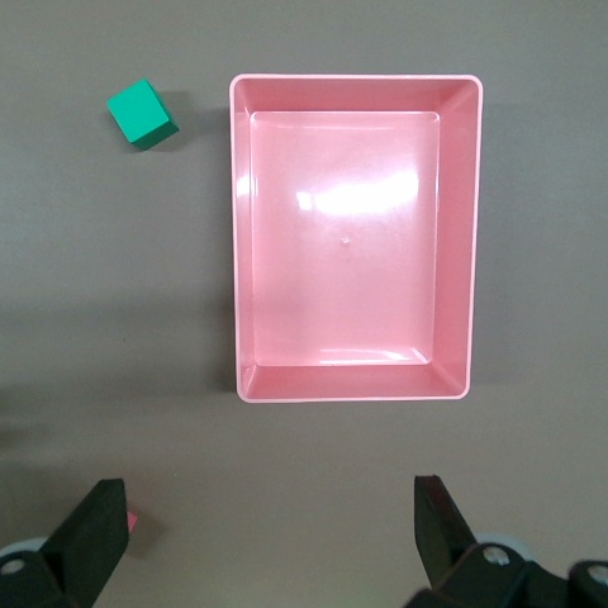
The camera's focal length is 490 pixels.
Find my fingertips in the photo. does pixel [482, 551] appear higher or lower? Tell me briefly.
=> Pixel [482, 551] is lower in the photo.
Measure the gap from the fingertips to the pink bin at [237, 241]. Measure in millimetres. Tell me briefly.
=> Distance from the fingertips to the pink bin: 350 mm.
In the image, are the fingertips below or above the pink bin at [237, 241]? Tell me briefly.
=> The fingertips appear below the pink bin at [237, 241] in the image.
